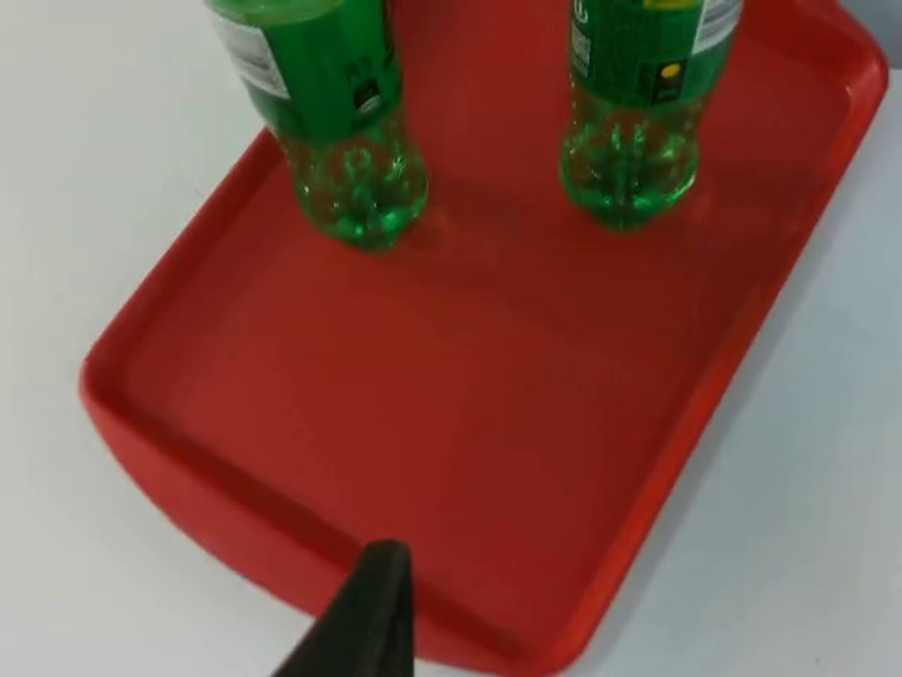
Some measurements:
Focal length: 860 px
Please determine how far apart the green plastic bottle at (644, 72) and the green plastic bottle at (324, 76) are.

Approximately 0.11 m

